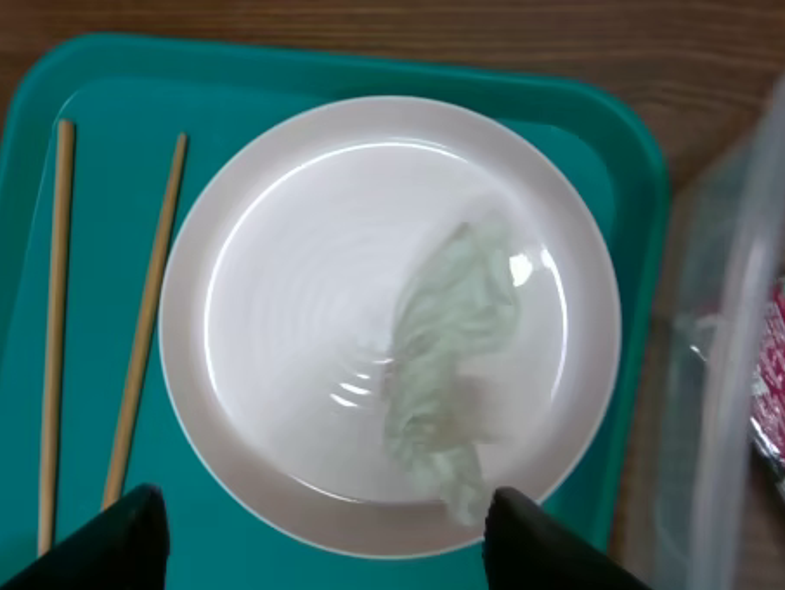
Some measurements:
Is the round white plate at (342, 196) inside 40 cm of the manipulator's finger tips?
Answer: yes
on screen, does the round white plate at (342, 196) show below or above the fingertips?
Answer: above
